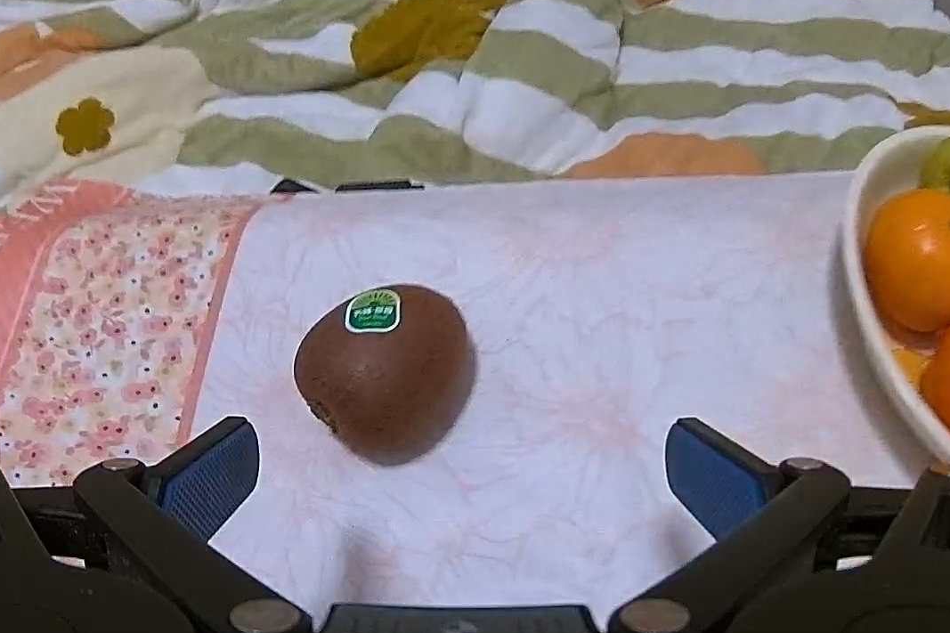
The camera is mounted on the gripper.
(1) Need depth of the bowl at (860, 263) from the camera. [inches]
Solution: 8.8 in
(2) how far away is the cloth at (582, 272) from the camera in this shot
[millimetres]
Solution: 272 mm
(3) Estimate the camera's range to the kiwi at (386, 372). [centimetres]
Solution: 21.3 cm
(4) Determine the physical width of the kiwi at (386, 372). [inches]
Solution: 2.4 in
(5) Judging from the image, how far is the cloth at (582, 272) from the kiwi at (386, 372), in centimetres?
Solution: 10.0 cm
